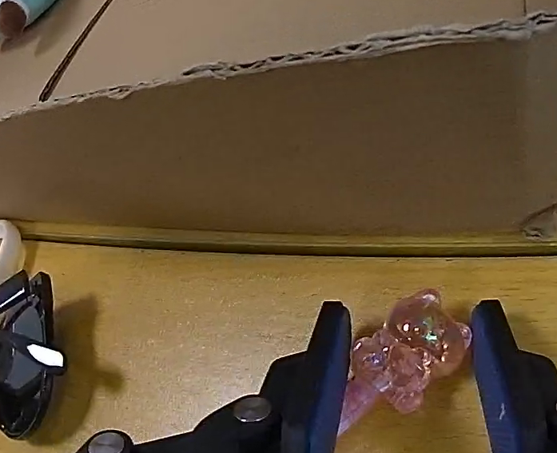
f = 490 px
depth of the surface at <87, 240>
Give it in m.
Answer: 0.198 meters
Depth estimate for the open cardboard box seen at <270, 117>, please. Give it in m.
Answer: 0.091 meters
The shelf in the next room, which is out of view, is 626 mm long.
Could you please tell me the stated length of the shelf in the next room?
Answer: 626 mm
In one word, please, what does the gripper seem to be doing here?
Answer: Grasping
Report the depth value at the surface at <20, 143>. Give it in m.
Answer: 0.127 meters
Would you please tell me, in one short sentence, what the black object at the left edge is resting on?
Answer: It is resting on the wooden surface.
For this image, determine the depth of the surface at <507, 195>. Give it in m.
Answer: 0.104 meters
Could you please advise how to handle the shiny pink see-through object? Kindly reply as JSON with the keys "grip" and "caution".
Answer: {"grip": "gentle and even from both sides", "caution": "its smooth, rounded surface may slip if held off-centre"}
